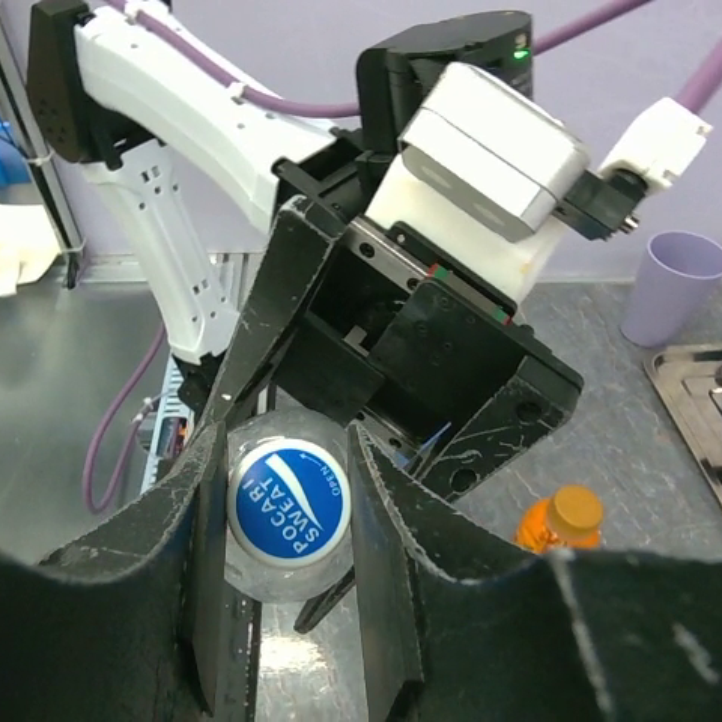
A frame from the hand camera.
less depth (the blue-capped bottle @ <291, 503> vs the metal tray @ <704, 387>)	blue-capped bottle
